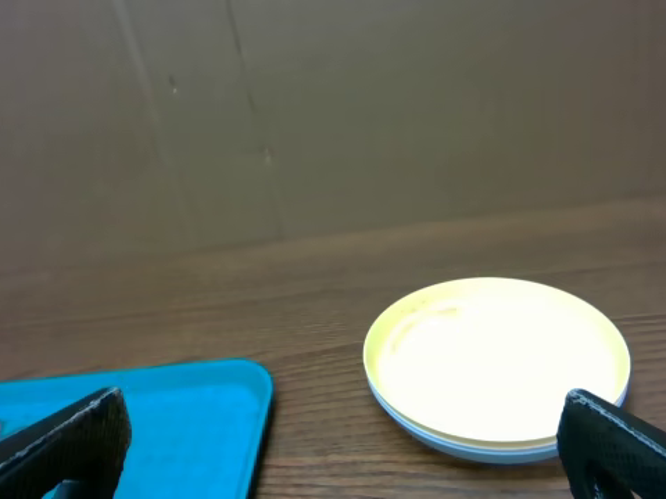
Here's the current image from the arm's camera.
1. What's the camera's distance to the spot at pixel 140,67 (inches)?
23.0
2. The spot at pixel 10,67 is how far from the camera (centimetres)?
60.5
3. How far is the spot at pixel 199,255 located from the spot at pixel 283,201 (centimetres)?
15.3
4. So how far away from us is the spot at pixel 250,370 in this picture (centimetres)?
38.1
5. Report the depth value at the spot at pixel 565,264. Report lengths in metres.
0.461
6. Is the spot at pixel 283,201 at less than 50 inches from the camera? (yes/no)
Yes
